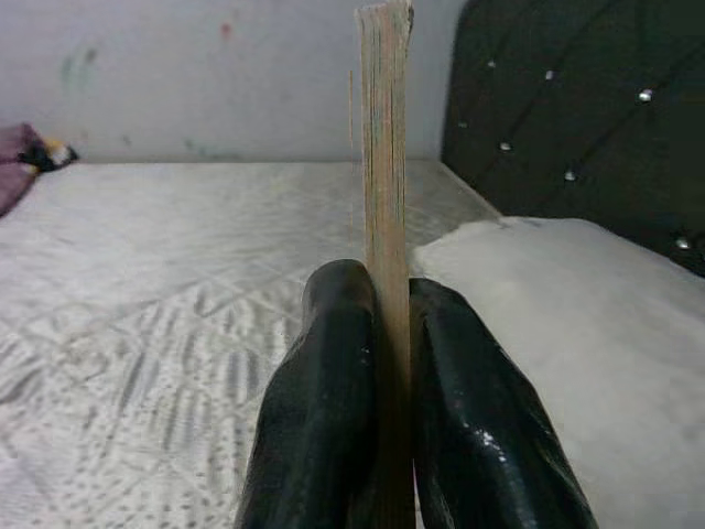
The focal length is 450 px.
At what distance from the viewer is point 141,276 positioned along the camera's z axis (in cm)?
85.4

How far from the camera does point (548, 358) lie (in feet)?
1.762

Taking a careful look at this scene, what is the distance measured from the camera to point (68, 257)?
2.953 ft

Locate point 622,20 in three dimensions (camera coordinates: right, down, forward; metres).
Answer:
(0.456, -0.414, 0.765)

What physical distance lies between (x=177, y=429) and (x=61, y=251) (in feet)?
1.889

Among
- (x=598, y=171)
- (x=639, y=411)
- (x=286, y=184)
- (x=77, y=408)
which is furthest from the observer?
(x=286, y=184)

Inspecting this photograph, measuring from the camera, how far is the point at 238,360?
2.176 feet

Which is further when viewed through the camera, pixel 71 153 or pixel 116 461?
pixel 71 153

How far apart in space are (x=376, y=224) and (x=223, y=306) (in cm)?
72.9

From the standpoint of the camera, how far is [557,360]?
20.71 inches

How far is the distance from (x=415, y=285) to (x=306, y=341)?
3.0 centimetres

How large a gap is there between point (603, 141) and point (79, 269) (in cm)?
101.3

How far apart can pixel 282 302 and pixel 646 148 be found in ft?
2.167

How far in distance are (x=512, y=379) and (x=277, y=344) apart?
26.02 inches

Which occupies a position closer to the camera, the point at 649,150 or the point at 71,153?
the point at 649,150

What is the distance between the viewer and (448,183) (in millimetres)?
1368

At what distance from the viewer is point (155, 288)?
81.9 centimetres

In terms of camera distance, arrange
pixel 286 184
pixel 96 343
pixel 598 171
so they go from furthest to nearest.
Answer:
pixel 286 184 → pixel 598 171 → pixel 96 343

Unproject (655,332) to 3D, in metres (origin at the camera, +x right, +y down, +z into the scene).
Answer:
(0.335, 0.077, 0.499)

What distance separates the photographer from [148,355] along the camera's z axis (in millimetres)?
663

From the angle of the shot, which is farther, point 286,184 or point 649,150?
point 286,184

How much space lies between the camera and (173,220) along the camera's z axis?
1.066 m

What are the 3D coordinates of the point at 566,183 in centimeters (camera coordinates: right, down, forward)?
(43.3, -16.4, 91.9)
